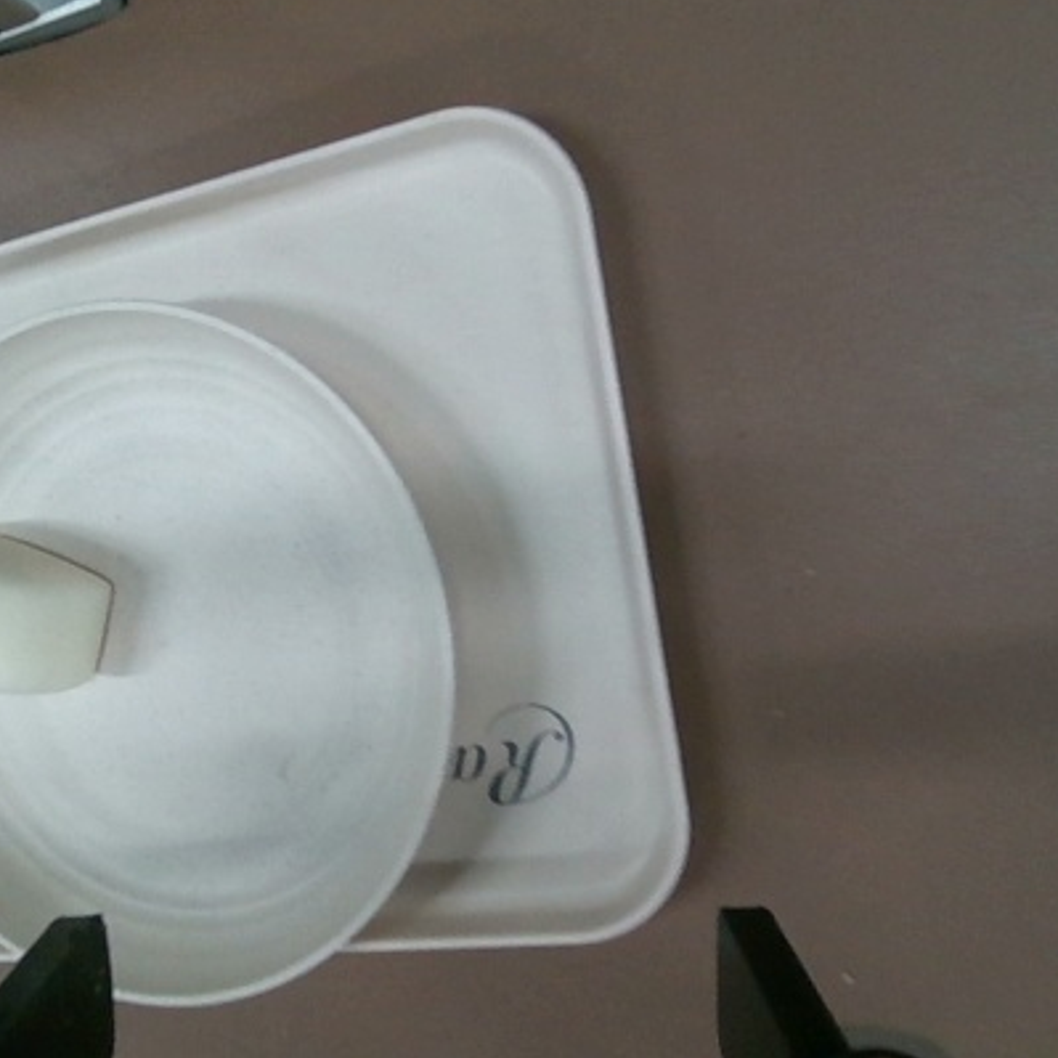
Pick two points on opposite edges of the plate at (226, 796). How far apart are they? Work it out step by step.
True size: about 19.9 cm
Edge pixels: (152, 306), (152, 1000)
Size in pixels = 1000 - 306 = 694 px
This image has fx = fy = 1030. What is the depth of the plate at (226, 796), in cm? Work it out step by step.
Depth = focal length * true size / size in pixels = 1030 * 19.9 / 694 = 29.5 cm
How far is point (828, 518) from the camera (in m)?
0.255
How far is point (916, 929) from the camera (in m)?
0.258
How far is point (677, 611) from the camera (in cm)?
26.8
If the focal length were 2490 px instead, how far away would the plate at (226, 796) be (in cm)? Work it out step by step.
Depth = focal length * true size / size in pixels = 2490 * 19.9 / 694 = 71.4 cm
